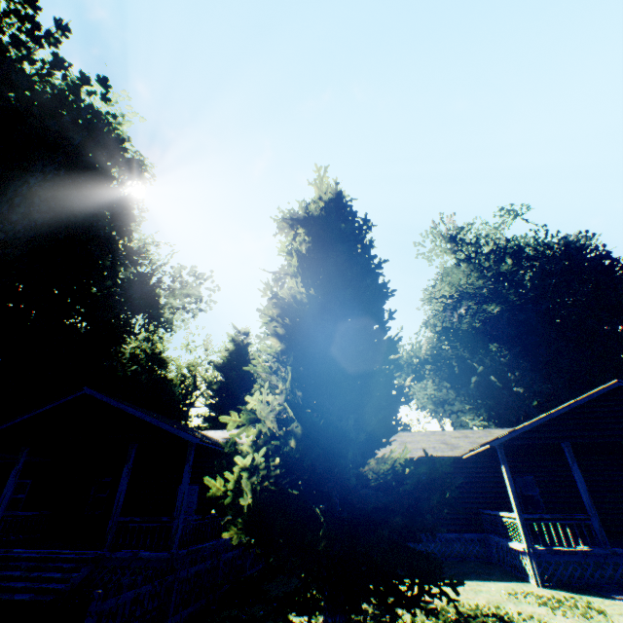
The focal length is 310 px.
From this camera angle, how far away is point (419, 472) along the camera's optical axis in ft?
21.9

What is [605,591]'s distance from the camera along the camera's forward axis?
10.0m

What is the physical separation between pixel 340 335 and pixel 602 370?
114ft

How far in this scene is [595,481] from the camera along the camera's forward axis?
51.3 feet

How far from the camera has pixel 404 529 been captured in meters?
6.78

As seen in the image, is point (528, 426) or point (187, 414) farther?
point (187, 414)

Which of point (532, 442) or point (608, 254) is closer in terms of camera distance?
point (532, 442)

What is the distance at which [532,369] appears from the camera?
26.9 meters

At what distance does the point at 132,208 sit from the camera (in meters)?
34.2

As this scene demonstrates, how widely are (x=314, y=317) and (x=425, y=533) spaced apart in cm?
572

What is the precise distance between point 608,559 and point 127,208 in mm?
42823

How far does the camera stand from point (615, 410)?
12742mm

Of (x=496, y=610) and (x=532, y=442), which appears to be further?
(x=532, y=442)

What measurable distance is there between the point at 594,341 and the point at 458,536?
2401cm

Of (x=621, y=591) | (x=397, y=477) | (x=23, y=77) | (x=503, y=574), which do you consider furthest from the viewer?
(x=23, y=77)

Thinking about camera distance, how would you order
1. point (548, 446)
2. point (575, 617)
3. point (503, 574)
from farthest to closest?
point (548, 446) → point (503, 574) → point (575, 617)

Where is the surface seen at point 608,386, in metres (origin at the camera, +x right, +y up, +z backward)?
(12.17, -3.09, -12.75)

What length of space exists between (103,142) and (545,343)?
3862cm

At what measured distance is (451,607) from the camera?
8.57m

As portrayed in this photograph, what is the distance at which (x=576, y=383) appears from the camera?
25328 millimetres

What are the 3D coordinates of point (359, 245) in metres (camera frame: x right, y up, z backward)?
(1.81, 2.46, -11.68)

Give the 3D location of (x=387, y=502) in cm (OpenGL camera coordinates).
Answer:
(162, -406, -661)

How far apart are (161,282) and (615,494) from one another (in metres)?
34.9
